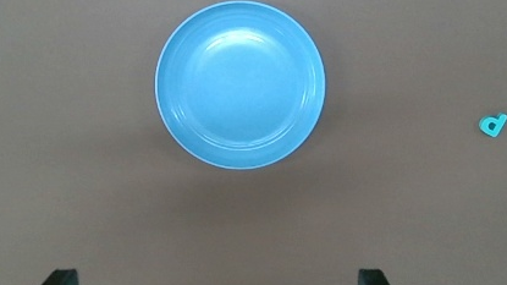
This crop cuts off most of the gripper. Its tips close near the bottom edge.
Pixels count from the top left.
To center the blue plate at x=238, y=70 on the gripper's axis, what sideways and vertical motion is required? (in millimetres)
Left by 3 mm, up by 63 mm
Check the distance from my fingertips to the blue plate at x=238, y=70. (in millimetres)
About 412 mm
